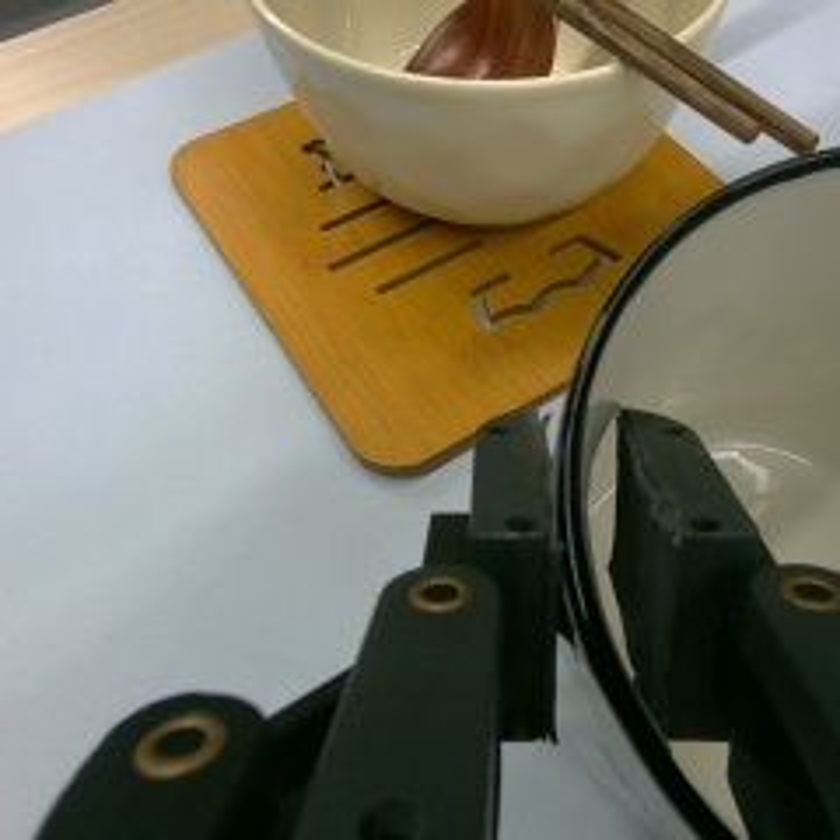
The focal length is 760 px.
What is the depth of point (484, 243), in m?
0.219
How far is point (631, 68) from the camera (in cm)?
15.8
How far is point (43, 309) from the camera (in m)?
0.208
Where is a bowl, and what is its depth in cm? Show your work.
Pixel: (488, 152)
Opposite edges: (306, 112), (670, 112)
Apparent span = 670 - 306 = 364 px
Real span: about 8.8 cm
Distance = focal length * real span / apparent span = 760 * 8.8 / 364 = 18.4 cm
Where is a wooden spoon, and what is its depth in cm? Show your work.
Pixel: (495, 40)
Opposite edges: (425, 40), (554, 40)
Apparent span = 554 - 425 = 129 px
Real span: about 3.7 cm
Distance = focal length * real span / apparent span = 760 * 3.7 / 129 = 21.8 cm
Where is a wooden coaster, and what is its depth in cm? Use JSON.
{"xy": [428, 313], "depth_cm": 20.5}
